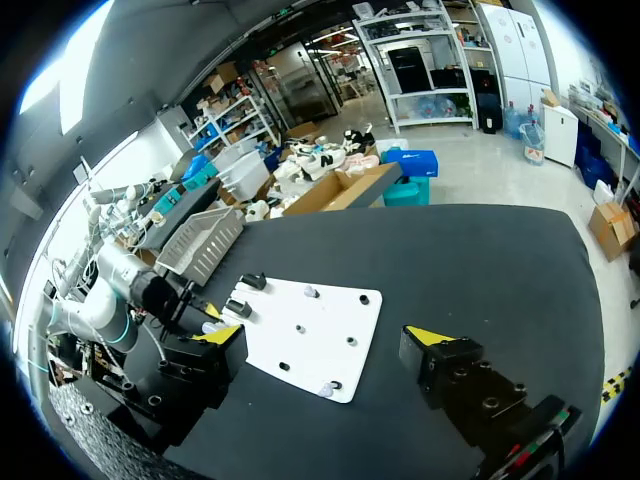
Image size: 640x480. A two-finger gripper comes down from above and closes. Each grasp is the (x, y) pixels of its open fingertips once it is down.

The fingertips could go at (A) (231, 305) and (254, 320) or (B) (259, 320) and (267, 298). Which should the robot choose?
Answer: A

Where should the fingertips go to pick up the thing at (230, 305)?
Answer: [[236, 327], [252, 296]]

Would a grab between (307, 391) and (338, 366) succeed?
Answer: No

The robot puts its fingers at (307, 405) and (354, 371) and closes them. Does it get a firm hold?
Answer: Yes

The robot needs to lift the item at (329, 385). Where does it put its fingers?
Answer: [[321, 378], [340, 400]]

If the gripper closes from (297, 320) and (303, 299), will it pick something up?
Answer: No

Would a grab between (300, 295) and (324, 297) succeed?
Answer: Yes

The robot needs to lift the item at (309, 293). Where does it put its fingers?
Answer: [[310, 304], [315, 284]]

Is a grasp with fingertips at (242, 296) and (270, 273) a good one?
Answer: Yes

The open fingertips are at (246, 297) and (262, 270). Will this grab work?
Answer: Yes

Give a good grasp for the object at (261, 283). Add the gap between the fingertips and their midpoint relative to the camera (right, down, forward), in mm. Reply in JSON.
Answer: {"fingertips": [[249, 298], [263, 269]], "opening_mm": 67, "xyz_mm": [-130, 63, 387]}

